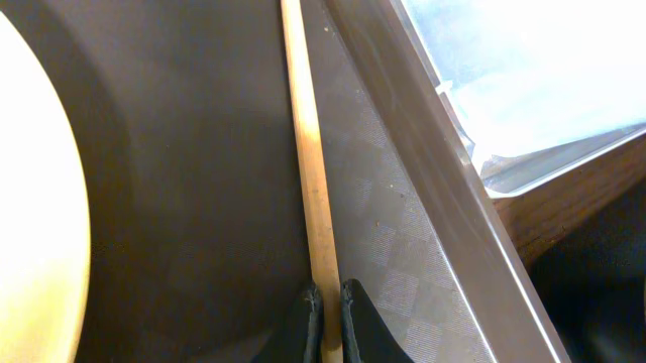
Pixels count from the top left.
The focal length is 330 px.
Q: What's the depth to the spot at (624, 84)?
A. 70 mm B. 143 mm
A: B
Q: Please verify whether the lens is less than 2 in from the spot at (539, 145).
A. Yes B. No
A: B
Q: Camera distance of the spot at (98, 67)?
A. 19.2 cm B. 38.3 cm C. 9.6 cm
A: C
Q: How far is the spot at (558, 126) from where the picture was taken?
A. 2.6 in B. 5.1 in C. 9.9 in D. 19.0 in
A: B
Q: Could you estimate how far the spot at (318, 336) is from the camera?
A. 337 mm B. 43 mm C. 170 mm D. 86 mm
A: D
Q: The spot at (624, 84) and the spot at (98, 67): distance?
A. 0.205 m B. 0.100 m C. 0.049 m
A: A
